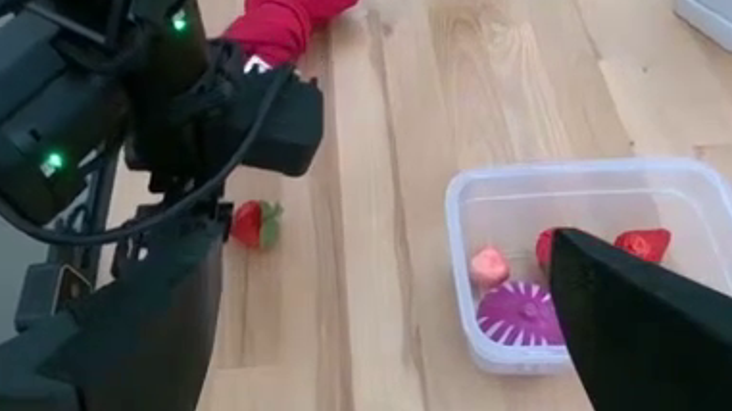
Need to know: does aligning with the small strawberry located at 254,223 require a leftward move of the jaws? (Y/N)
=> Y
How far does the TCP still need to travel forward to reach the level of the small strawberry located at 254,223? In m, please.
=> 0.30 metres.
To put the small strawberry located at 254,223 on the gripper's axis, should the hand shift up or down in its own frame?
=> Down.
